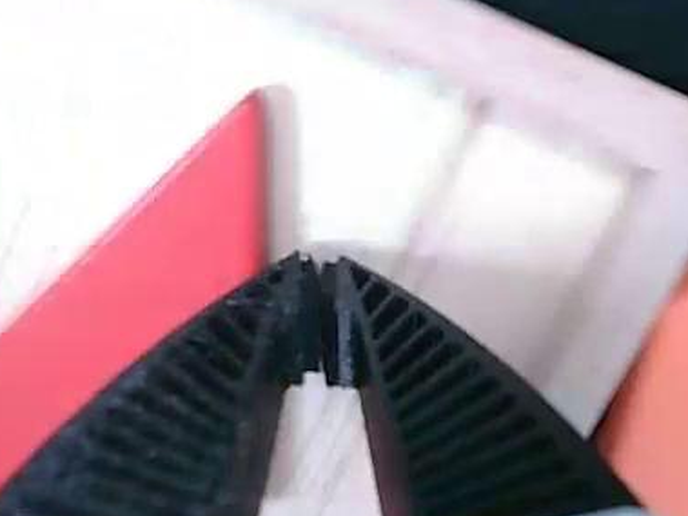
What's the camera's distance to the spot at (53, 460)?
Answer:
Around 93 millimetres.
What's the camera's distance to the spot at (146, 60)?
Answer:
Around 120 millimetres.
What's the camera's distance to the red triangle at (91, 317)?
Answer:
Around 134 millimetres.
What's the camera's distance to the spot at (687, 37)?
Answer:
Around 117 millimetres.
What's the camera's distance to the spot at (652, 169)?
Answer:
Around 120 millimetres.
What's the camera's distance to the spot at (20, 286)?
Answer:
Around 134 millimetres.
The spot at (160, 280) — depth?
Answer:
Around 131 millimetres.
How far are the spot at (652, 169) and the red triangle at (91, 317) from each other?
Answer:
Around 89 millimetres.
